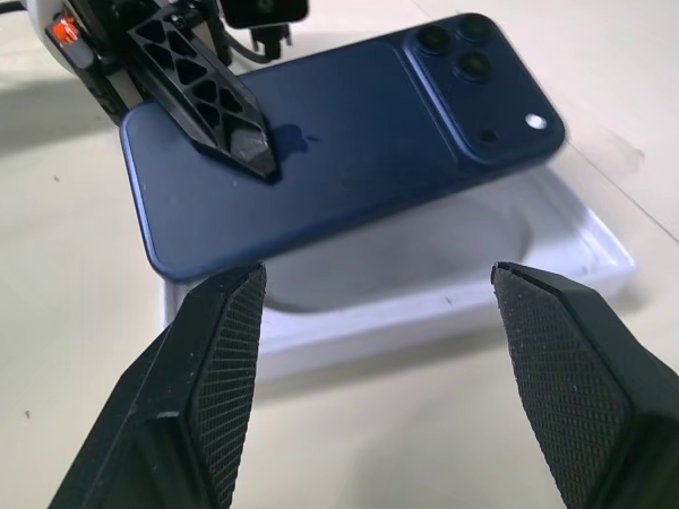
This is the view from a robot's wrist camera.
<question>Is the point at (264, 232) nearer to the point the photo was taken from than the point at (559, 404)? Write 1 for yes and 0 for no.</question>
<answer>0</answer>
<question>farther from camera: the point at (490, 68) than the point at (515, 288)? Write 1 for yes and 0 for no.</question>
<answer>1</answer>
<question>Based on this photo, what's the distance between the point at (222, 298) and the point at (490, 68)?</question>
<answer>Around 15.2 cm</answer>
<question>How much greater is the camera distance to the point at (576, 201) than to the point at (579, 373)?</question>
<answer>Around 15.9 cm</answer>
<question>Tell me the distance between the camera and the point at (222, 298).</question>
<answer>Around 7.7 cm</answer>
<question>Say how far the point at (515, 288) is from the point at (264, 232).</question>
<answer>Around 7.9 cm</answer>
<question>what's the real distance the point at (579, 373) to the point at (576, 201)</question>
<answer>Around 18.6 cm</answer>
